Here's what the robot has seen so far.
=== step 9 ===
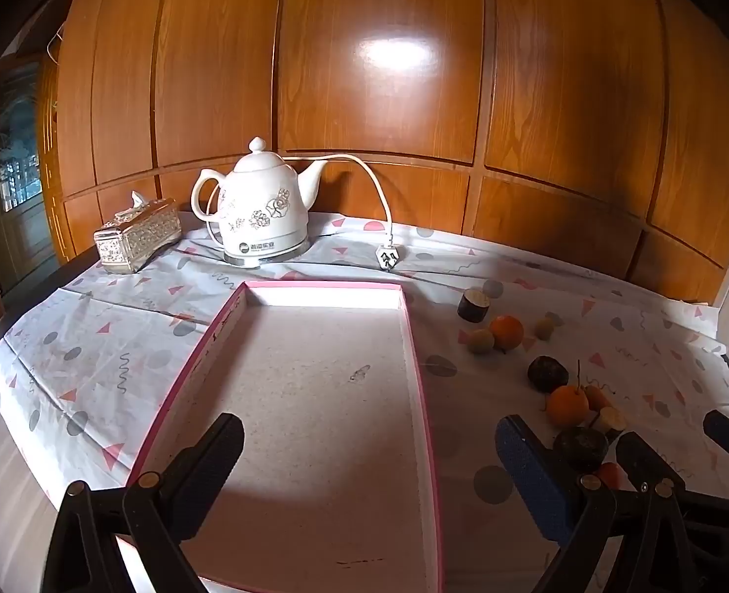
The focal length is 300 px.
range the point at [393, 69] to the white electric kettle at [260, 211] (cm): 33
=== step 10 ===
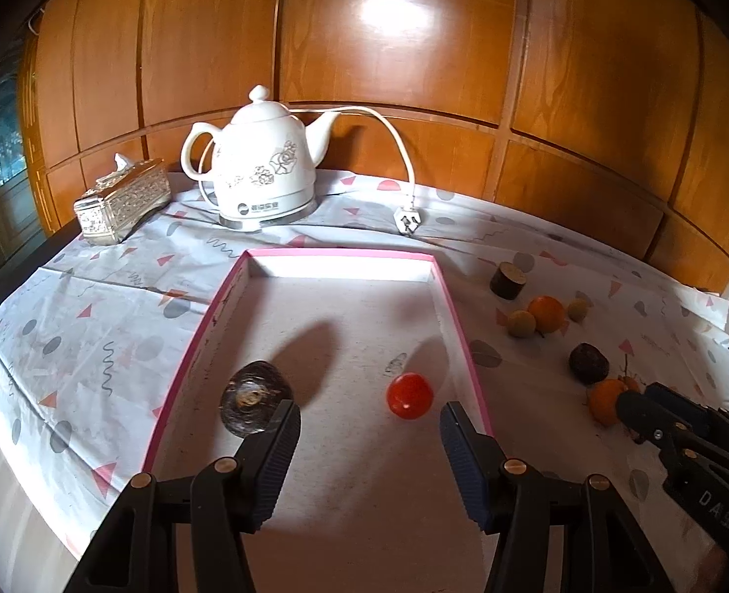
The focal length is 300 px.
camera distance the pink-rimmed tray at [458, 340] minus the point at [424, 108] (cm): -20
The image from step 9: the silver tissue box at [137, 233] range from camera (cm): 44
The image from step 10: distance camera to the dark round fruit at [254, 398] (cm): 16
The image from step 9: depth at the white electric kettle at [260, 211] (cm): 41
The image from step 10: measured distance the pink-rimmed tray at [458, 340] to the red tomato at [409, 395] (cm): 6
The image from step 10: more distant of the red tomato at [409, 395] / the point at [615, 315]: point at [615, 315]
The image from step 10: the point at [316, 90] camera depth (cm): 42
